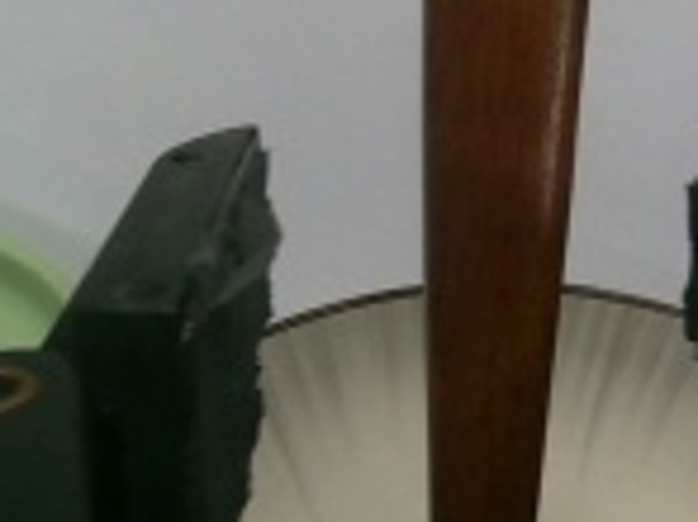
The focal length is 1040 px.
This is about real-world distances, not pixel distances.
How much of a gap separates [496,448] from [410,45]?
15.0cm

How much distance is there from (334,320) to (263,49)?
78 millimetres

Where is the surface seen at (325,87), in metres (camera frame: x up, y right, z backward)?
(0.036, -0.005, -0.213)

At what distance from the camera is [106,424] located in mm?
75

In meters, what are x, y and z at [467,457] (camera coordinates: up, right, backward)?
(-0.015, 0.009, -0.080)

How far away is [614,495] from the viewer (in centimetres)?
17.0

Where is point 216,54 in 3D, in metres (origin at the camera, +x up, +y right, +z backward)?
(0.044, -0.028, -0.215)

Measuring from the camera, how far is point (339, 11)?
8.64 inches

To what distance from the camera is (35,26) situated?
0.22m

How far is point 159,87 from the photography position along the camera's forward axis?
21.2 cm

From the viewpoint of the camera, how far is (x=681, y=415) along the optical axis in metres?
0.17

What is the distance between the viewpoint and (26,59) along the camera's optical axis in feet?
0.70

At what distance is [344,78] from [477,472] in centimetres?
14.4

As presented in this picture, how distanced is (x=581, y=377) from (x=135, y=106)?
10.5 centimetres

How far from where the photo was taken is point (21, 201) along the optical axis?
0.666ft

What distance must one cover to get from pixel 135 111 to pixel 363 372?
0.260 ft

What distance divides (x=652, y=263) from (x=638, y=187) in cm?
1.6

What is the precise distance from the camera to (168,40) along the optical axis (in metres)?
0.22
